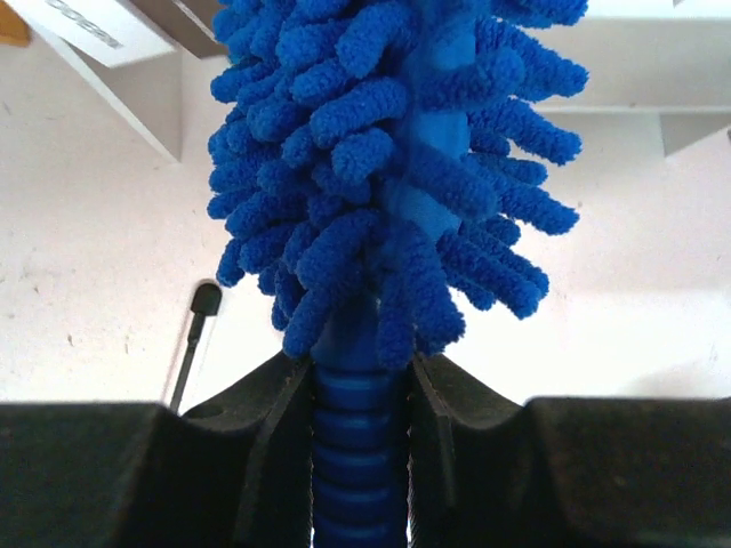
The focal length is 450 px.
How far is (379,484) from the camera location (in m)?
0.10

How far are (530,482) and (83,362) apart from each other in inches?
20.12

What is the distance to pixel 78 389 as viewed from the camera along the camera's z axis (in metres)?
0.45

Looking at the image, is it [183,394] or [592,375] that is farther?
[592,375]

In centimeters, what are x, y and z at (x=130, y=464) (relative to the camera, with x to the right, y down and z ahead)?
(-1.8, 1.4, 3.3)

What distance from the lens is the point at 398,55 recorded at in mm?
88

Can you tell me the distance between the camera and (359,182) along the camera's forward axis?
8.6 cm

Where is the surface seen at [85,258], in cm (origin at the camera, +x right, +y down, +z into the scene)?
(-29.0, -1.5, 46.0)

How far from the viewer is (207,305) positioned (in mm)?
452

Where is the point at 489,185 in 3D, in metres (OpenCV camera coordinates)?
(0.022, -0.016, 0.081)

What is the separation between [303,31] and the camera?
9.0 cm

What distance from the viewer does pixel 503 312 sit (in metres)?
0.49

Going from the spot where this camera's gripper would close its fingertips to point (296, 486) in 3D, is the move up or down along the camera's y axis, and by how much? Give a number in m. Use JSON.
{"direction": "down", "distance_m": 0.024}

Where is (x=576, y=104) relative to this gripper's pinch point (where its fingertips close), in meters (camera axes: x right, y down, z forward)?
(0.186, -0.166, 0.240)

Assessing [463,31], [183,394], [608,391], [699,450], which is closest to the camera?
[699,450]

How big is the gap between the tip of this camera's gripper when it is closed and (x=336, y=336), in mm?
47

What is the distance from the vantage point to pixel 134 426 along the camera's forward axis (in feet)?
0.11

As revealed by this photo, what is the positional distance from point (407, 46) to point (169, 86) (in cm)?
44.7

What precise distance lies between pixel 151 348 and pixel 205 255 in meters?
0.11

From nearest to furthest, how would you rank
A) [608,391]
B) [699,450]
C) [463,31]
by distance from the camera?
1. [699,450]
2. [463,31]
3. [608,391]

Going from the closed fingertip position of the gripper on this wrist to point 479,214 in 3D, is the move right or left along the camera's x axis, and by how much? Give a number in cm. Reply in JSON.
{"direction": "right", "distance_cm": 2.2}

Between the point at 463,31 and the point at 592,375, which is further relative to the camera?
the point at 592,375

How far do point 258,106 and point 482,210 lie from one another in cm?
5.5

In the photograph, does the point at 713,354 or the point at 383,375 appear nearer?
the point at 383,375

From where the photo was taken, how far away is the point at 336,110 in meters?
0.09

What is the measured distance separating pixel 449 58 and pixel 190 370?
1.415 ft

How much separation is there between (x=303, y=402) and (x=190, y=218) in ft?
1.39
